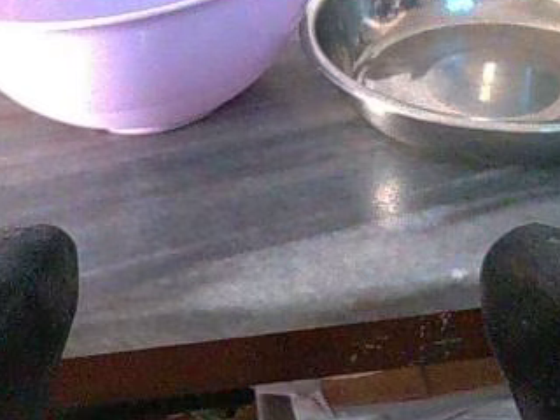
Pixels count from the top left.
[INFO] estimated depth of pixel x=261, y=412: 712 millimetres
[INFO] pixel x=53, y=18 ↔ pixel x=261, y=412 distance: 520 millimetres
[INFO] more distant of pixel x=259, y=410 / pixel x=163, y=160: Pixel x=259, y=410
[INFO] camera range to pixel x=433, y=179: 230 millimetres
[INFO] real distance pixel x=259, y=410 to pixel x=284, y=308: 541 millimetres
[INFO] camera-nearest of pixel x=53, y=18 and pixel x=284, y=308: Pixel x=284, y=308
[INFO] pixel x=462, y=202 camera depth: 221 millimetres
